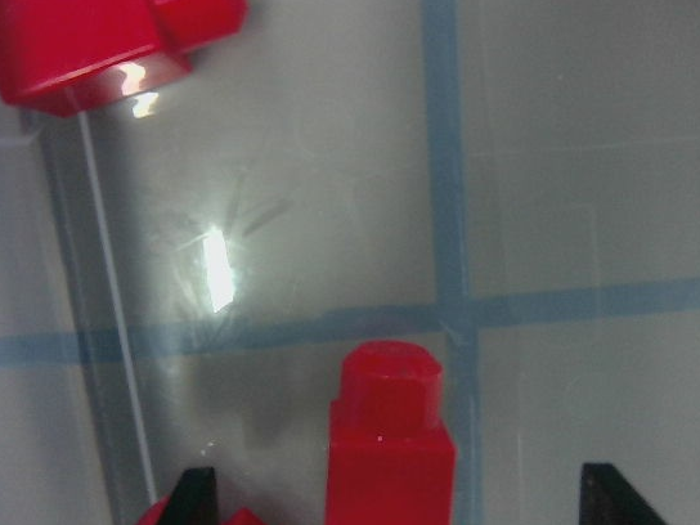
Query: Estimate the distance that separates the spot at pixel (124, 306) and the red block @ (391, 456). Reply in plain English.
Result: About 8.7 centimetres apart.
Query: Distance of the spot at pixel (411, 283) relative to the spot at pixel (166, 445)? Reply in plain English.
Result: That's roughly 8.8 centimetres.
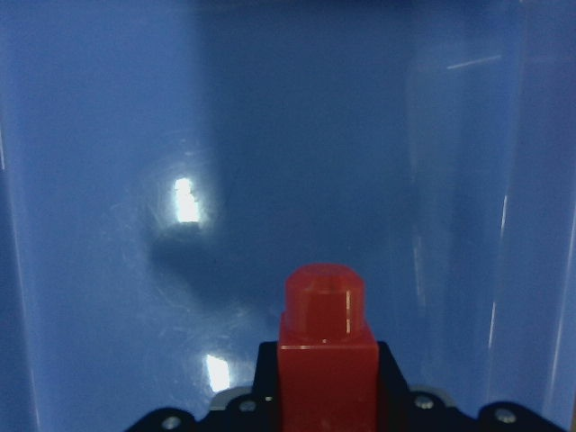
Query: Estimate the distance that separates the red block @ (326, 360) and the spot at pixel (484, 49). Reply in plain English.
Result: About 14.5 centimetres apart.
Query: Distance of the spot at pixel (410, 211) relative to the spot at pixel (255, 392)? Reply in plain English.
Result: That's roughly 10.9 centimetres.
